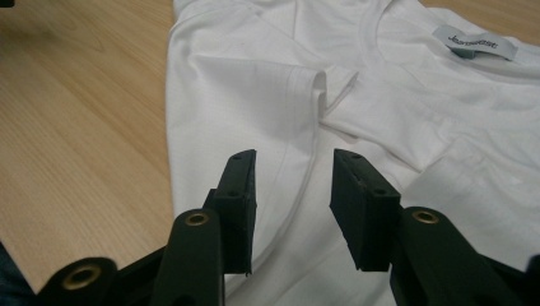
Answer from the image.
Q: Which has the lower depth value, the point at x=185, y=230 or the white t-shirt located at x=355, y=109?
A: The point at x=185, y=230.
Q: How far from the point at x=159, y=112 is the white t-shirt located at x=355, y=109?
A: 5.4 in.
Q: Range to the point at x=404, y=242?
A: 2.5 in.
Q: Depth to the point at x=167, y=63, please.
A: 8.5 in.
